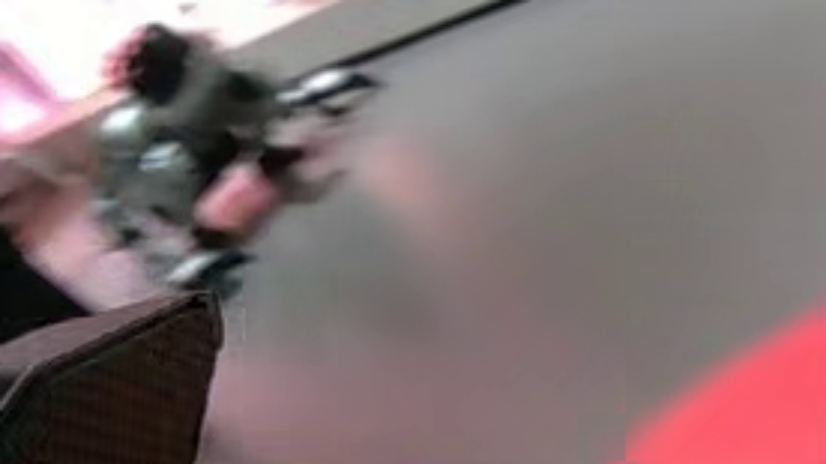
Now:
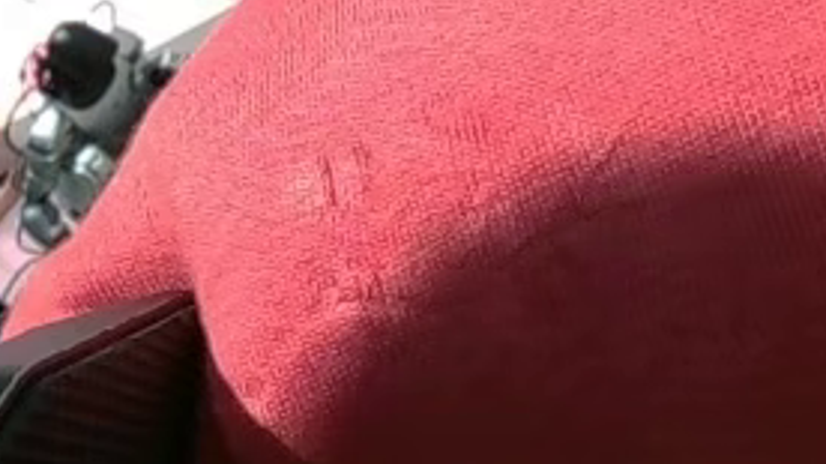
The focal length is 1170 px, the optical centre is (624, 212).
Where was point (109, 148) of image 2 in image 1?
[190, 148]
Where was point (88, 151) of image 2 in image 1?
[166, 147]
